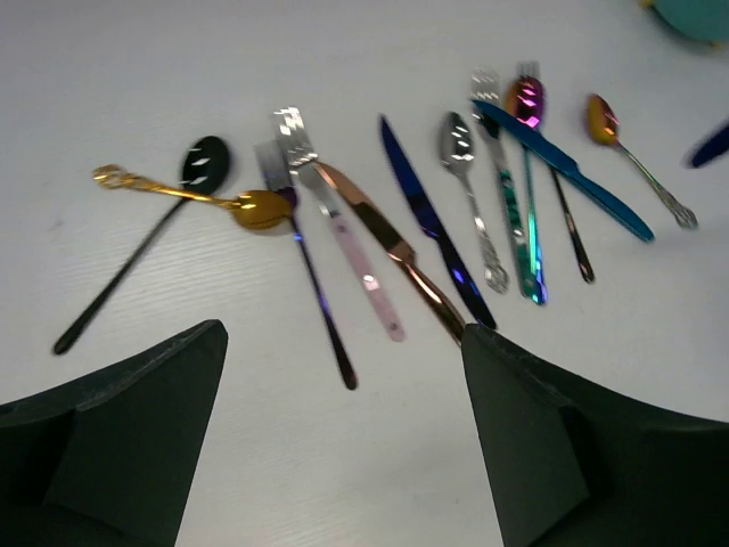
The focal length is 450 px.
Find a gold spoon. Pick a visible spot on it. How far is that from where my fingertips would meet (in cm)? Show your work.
Where the fingertips would meet: pixel (343, 331), depth ≈ 14.9 cm
Gold spoon: pixel (256, 210), depth ≈ 35.5 cm
Forward = object depth − fingertip depth = 35.5 − 14.9 = 20.6 cm
Right of the fingertips ≈ -7.7 cm
Down from the fingertips ≈ -7.3 cm
Distance = √(forward² + right² + down²) = √(20.6² + (-7.7)² + (-7.3)²) = 23.2 cm
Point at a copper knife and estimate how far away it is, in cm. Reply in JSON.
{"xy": [366, 210], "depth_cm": 38.2}
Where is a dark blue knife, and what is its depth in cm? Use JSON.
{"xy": [418, 202], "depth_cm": 38.9}
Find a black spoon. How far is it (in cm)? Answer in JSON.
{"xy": [206, 165], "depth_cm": 35.3}
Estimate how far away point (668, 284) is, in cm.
41.3
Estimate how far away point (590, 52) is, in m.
0.44
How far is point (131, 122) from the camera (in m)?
0.37
